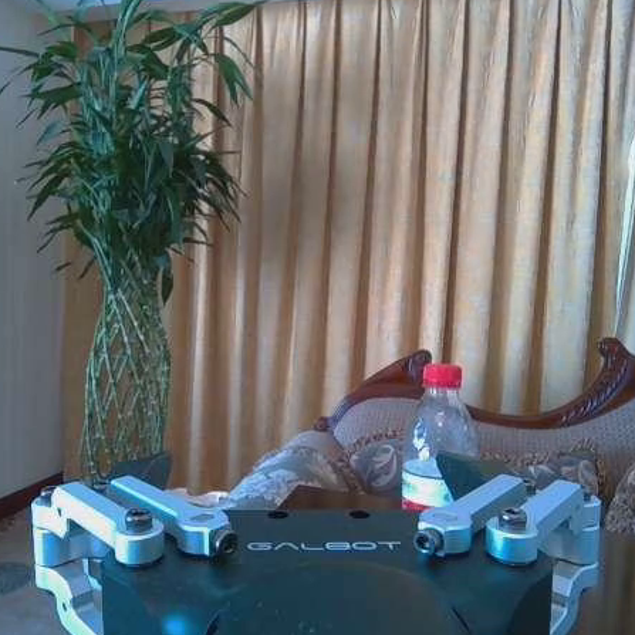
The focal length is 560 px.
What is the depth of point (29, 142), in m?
2.555
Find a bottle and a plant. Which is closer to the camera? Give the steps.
Bottle: pixel (441, 425), depth ≈ 47.3 cm
Plant: pixel (138, 176), depth ≈ 187.4 cm
Comparison: 47.3 < 187.4
Answer: bottle
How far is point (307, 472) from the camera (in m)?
1.520
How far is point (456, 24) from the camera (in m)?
2.272
